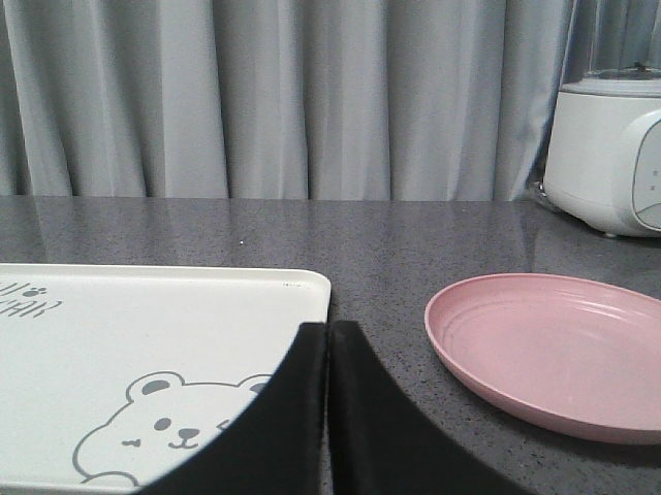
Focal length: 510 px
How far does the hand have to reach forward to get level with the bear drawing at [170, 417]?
Approx. 6 inches
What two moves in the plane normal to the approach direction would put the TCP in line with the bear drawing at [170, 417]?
4 inches to the left / 6 inches down
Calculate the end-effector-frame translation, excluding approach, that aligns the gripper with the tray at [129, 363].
5 inches to the left / 6 inches down
